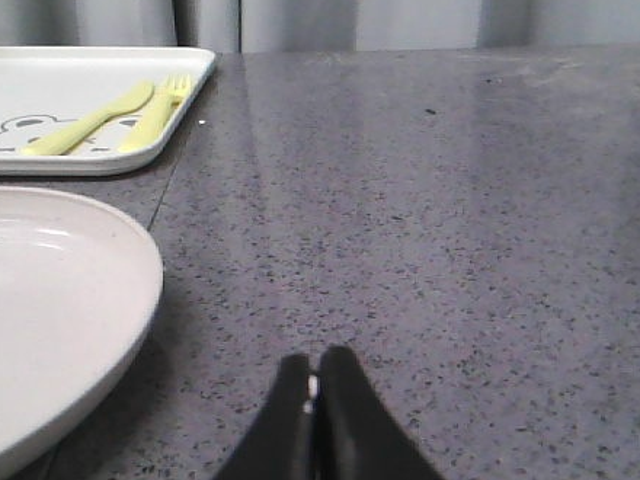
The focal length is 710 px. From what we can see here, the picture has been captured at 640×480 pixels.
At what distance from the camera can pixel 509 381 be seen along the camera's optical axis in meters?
0.25

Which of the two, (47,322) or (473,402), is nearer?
(473,402)

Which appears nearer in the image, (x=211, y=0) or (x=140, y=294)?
(x=140, y=294)

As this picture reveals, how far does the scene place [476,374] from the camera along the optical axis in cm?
25.2

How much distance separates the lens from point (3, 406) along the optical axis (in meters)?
0.24

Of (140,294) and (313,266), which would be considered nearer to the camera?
(140,294)

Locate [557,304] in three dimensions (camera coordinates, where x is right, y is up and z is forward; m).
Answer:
(0.095, -0.026, 0.290)

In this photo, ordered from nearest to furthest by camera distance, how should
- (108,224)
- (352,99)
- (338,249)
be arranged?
(108,224) → (338,249) → (352,99)

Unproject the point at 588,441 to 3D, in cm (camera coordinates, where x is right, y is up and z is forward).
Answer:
(8.2, -6.1, 22.4)

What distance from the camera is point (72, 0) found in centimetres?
67.8

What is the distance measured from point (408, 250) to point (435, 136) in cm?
15.9

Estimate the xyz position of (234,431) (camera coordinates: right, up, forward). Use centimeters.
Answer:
(-2.7, -6.0, 22.9)

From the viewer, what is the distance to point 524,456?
0.22 meters

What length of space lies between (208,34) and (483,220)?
415mm

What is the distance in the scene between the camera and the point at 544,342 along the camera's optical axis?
268mm

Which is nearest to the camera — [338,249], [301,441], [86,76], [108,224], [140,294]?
[301,441]

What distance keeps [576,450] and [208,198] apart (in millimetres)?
231

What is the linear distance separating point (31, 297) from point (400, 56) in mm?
458

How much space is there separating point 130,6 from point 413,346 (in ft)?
1.68

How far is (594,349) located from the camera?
0.26 meters

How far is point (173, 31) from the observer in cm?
68.2

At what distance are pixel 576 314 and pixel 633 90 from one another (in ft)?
1.09

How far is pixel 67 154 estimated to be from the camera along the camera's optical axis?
433 millimetres
